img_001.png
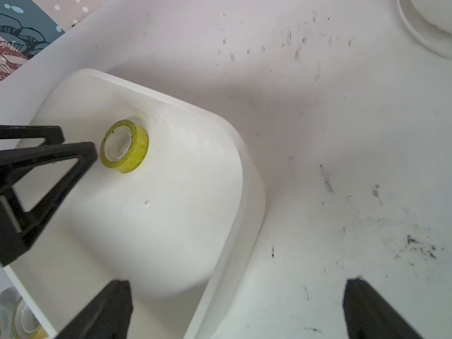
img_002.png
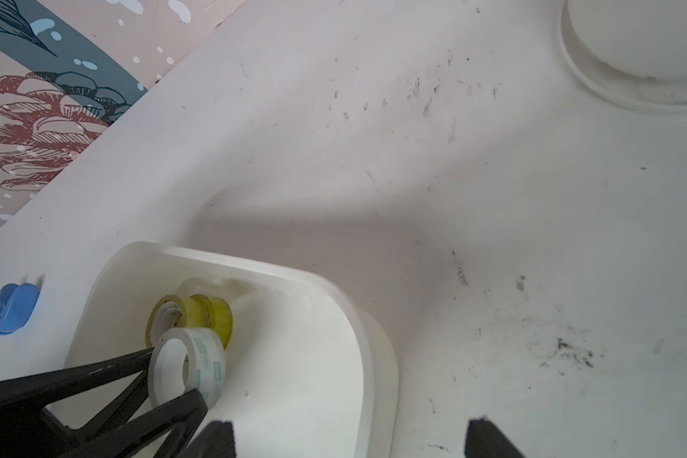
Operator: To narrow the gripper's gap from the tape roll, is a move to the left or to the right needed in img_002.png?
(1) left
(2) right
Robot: (1) left
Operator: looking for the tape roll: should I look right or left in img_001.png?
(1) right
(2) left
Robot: (2) left
